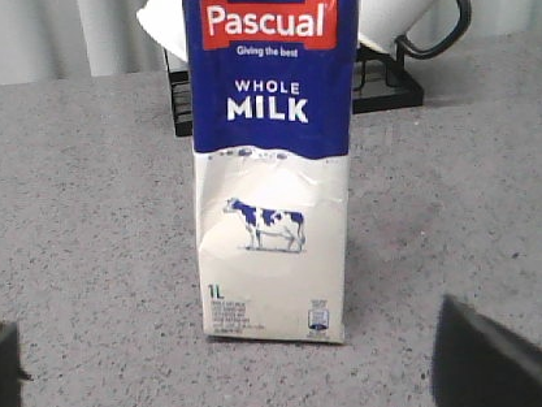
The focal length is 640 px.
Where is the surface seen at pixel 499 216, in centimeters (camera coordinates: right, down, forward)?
(14.9, 0.9, 43.1)

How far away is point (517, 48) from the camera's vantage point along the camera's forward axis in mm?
694

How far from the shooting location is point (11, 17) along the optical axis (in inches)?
26.34

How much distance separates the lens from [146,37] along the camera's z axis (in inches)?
27.80

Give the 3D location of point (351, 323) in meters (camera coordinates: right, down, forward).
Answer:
(0.044, 0.065, 0.350)

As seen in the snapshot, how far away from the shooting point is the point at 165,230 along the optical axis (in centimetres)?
43.7

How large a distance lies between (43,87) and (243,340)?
46.0 centimetres

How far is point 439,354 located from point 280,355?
234mm

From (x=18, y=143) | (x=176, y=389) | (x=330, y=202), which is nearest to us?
(x=330, y=202)

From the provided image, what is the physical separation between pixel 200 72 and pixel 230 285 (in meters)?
0.110

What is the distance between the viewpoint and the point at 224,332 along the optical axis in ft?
1.099

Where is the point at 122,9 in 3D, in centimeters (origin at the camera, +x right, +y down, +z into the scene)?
(-16.0, -20.9, 68.3)

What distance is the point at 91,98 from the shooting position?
651 millimetres

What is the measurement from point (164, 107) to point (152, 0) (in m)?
0.130

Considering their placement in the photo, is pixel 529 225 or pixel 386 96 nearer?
pixel 529 225

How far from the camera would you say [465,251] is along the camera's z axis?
401mm

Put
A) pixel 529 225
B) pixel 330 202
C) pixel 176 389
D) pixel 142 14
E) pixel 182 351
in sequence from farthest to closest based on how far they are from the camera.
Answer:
pixel 142 14 → pixel 529 225 → pixel 182 351 → pixel 176 389 → pixel 330 202

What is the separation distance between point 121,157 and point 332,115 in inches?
12.03

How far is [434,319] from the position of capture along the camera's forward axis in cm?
35.0

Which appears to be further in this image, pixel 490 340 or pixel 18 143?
pixel 18 143

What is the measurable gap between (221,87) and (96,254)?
0.638ft

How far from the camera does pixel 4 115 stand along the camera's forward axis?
0.628m

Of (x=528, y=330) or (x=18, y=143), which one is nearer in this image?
(x=528, y=330)
